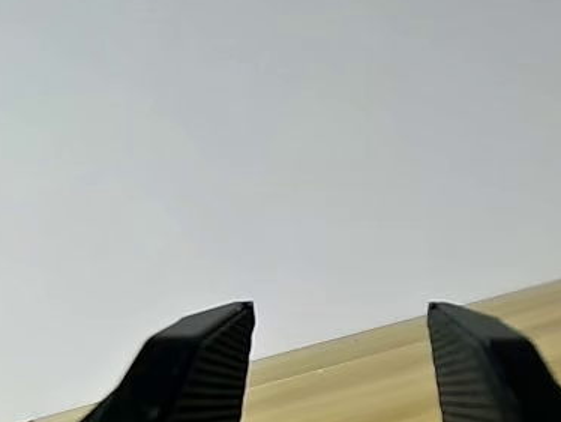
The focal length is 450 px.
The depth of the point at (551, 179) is 26 inches.
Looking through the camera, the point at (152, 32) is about 27 inches away.
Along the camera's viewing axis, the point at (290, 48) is 26 inches out.
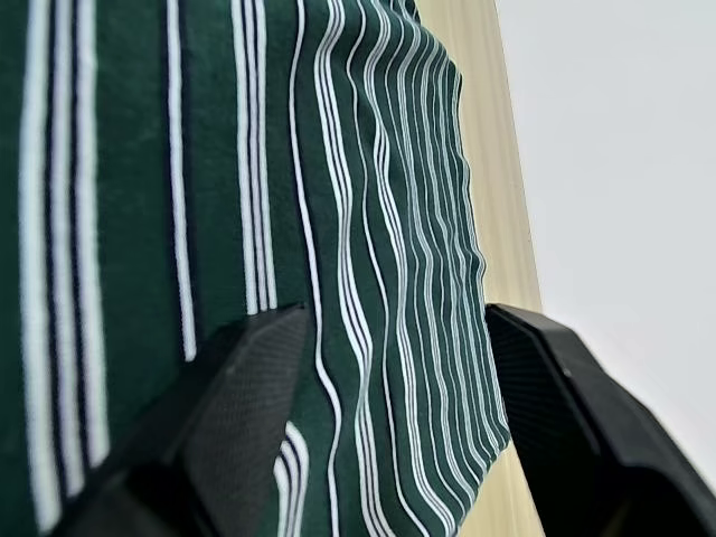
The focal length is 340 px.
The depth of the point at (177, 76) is 3 inches.
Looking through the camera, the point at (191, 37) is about 3 inches away.
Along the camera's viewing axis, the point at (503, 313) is 3 inches out.
